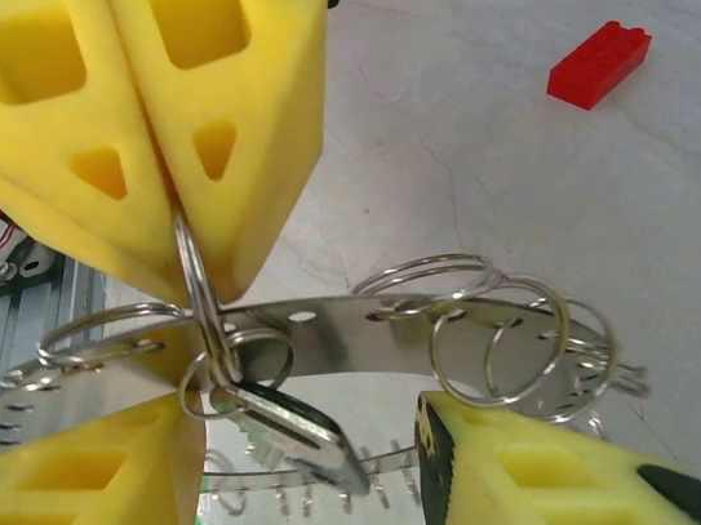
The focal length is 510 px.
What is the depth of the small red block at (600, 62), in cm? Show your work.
Actual size ~ 6.8 cm
Endpoints: (560, 99), (640, 27)
Size in pixels = sqrt((640 - 560)**2 + (99 - 27)**2) = 108 px
Distance = focal length * actual size / size in pixels = 510 * 6.8 / 108 = 32.1 cm
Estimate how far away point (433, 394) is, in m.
0.087
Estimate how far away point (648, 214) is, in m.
0.274
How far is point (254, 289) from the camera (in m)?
0.301
